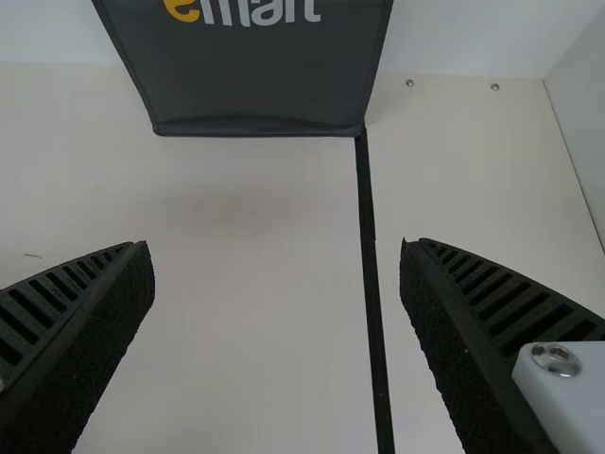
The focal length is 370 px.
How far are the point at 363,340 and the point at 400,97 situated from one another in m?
0.372

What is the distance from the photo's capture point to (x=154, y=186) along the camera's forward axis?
0.488m

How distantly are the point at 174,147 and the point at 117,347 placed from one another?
0.467 meters

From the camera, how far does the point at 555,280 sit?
460 mm

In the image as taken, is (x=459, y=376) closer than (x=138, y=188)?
Yes

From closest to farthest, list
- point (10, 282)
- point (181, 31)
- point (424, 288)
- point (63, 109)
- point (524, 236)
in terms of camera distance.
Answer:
point (424, 288) → point (181, 31) → point (10, 282) → point (524, 236) → point (63, 109)

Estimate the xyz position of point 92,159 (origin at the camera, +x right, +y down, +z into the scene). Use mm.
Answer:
(-288, -92, 503)

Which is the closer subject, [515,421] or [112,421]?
[515,421]

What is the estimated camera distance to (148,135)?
0.523 metres

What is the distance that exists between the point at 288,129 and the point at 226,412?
1.180ft

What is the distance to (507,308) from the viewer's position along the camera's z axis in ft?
0.262

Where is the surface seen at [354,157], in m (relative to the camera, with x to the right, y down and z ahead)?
(0.071, -0.097, 0.522)

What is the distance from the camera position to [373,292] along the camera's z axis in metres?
0.440

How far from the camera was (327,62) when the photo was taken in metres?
0.415

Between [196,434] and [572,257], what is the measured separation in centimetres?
49.6

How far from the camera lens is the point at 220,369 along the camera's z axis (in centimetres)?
39.7

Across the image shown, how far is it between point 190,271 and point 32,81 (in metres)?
0.404

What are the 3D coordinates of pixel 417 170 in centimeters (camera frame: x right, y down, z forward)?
(15.9, -7.8, 51.7)

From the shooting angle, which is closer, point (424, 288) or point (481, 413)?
point (481, 413)

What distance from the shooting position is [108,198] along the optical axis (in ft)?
1.570

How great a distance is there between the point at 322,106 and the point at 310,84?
0.044 meters

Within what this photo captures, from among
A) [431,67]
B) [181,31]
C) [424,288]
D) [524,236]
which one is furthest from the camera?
[431,67]

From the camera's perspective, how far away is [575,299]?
453mm
